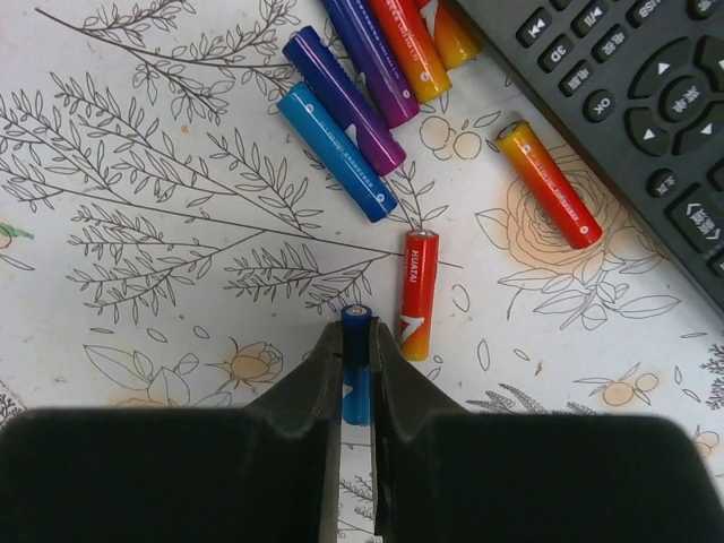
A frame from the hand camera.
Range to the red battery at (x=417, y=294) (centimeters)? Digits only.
13.8
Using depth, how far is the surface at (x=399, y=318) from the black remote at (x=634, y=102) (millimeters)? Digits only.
89
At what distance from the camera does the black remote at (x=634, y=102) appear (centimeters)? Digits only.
10.6
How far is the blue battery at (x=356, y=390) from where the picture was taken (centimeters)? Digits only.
15.3
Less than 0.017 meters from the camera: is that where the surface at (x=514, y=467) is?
no
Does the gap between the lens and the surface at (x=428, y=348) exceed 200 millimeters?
no
